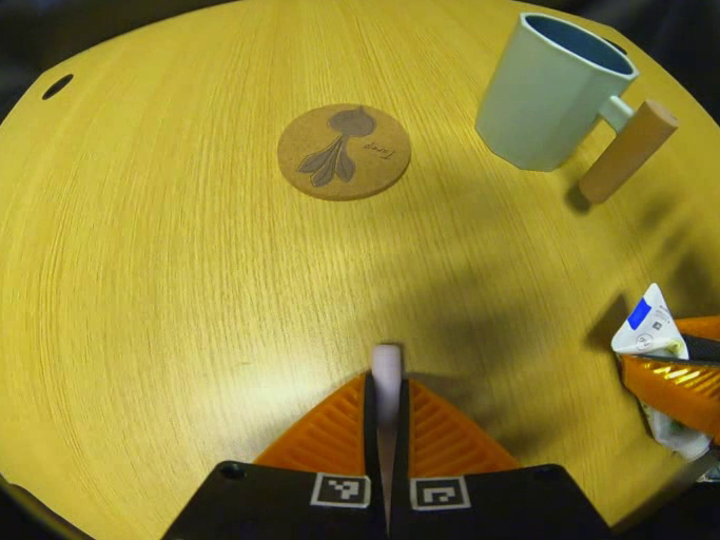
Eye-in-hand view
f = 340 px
distance from camera to the spot at pixel (464,123) - 21.3 cm
the spot at pixel (366,424) distance to camera - 10.8 cm
camera-to-spot at pixel (179,282) distance - 16.9 cm
the spot at pixel (255,473) depth (from camera) - 7.2 cm
the spot at pixel (366,424) ↔ the spot at pixel (412,305) distance - 7.7 cm
how much farther the spot at pixel (490,58) is than the spot at pixel (138,421) - 12.3 cm
the spot at pixel (412,305) distance from viewpoint - 16.8 cm
est. distance the spot at pixel (255,473) to the spot at pixel (464,123) - 25.1 cm
